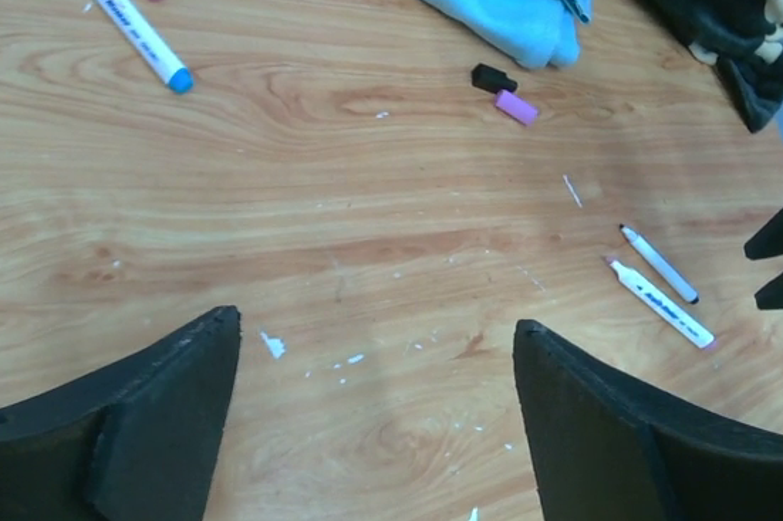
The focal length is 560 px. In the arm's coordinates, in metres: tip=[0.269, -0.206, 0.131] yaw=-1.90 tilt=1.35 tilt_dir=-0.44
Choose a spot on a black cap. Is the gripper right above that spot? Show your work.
Black cap: at (488, 77)
Where the gripper would land: (253, 403)
Offset right in the image ~ 0.131 m
Offset up in the image ~ 0.235 m
Image right, in the arm's axes = (cos(yaw), sin(yaw)) = (cos(-1.90), sin(-1.90)) = (-0.323, -0.946)
Image up, in the arm's axes = (-sin(yaw), cos(yaw)) = (0.946, -0.323)
Move = offset right * image right + offset up * image up = 0.131 * (-0.323, -0.946) + 0.235 * (0.946, -0.323) = (0.180, -0.200) m
Target = tip + move = (0.269, -0.206) + (0.180, -0.200) = (0.449, -0.406) m
Length of the move = sqrt(0.180**2 + (-0.200)**2) = 0.269 m
Lined up (within 0.02 m)? 0.269 >= 0.02, so no
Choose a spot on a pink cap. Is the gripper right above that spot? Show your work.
Pink cap: at (509, 104)
Where the gripper would land: (253, 403)
Offset right in the image ~ 0.150 m
Offset up in the image ~ 0.220 m
Image right, in the arm's axes = (cos(yaw), sin(yaw)) = (cos(-1.90), sin(-1.90)) = (-0.323, -0.946)
Image up, in the arm's axes = (-sin(yaw), cos(yaw)) = (0.946, -0.323)
Move = offset right * image right + offset up * image up = 0.150 * (-0.323, -0.946) + 0.220 * (0.946, -0.323) = (0.160, -0.213) m
Target = tip + move = (0.269, -0.206) + (0.160, -0.213) = (0.429, -0.419) m
Length of the move = sqrt(0.160**2 + (-0.213)**2) = 0.266 m
Lined up (within 0.02 m)? 0.266 >= 0.02, so no
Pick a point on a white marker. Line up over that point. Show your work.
White marker: at (633, 281)
Where the gripper would land: (253, 403)
Offset right in the image ~ 0.254 m
Offset up in the image ~ 0.110 m
Image right, in the arm's axes = (cos(yaw), sin(yaw)) = (cos(-1.90), sin(-1.90)) = (-0.323, -0.946)
Image up, in the arm's axes = (-sin(yaw), cos(yaw)) = (0.946, -0.323)
Move = offset right * image right + offset up * image up = 0.254 * (-0.323, -0.946) + 0.110 * (0.946, -0.323) = (0.022, -0.276) m
Target = tip + move = (0.269, -0.206) + (0.022, -0.276) = (0.291, -0.482) m
Length of the move = sqrt(0.022**2 + (-0.276)**2) = 0.277 m
Lined up before moving (within 0.02 m)? 0.277 >= 0.02, so no
